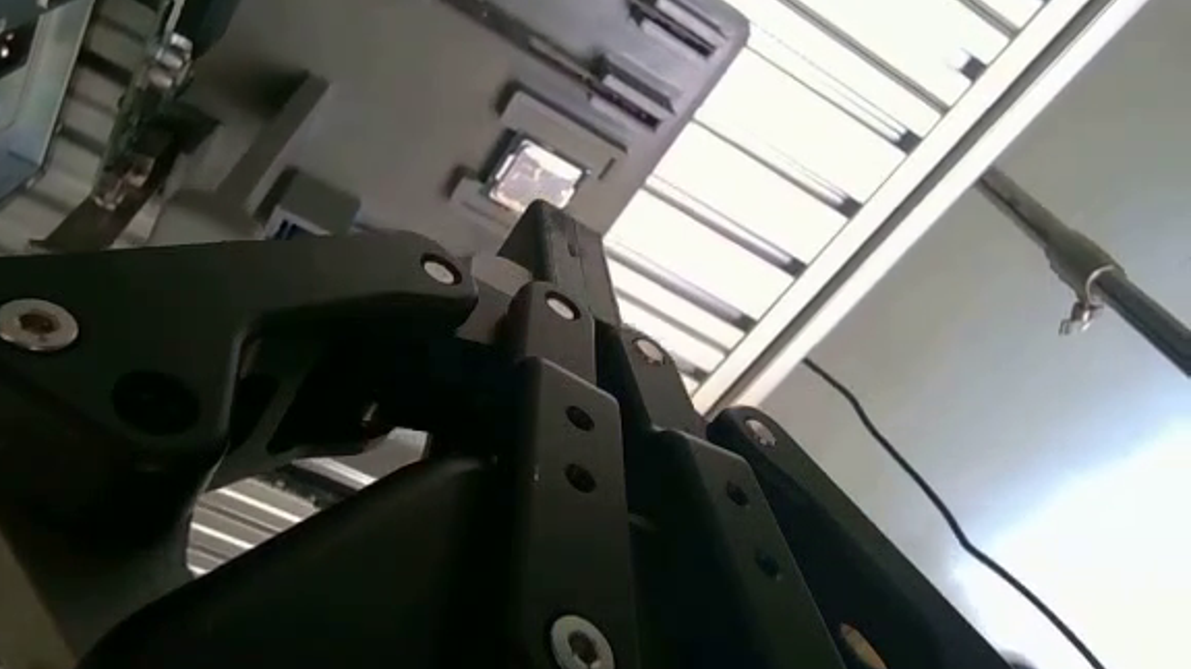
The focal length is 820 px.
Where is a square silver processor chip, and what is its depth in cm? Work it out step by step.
Pixel: (531, 175)
Opposite edges: (499, 162), (567, 201)
Size in the image = sqrt((567 - 499)**2 + (201 - 162)**2) = 78 px
Actual size ~ 3.5 cm
Depth = focal length * actual size / size in the image = 820 * 3.5 / 78 = 36.8 cm
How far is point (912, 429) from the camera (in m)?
1.09
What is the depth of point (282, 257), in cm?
9.7
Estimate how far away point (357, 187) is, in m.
0.38
